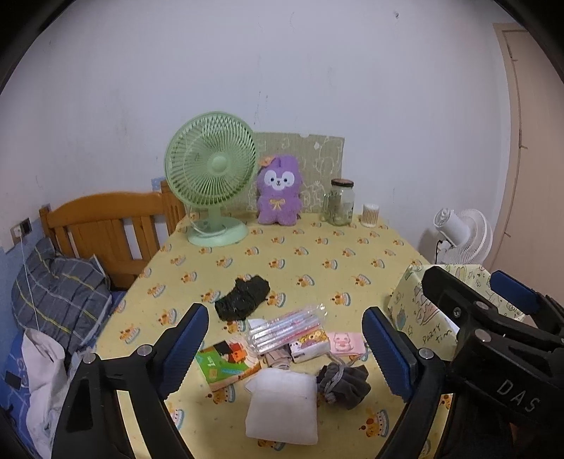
> Between the green fan at (211, 177) and the colourful box at (225, 364), what's closest to the camera?
The colourful box.
> To pick up the purple plush at (278, 191), how wide is it across (inches)? Roughly is fine.
Approximately 5 in.
> Need the farther of the patterned fabric bin at (423, 318) and the wooden bed at (105, 230) from the camera.
The wooden bed.
> Is the white folded cloth at (282, 406) farther from the camera than the cotton-swab tub at (370, 215), or is it the other way around?
The cotton-swab tub.
> which is nearer, the grey balled sock at (343, 383) or the pink pouch at (345, 343)
The grey balled sock.
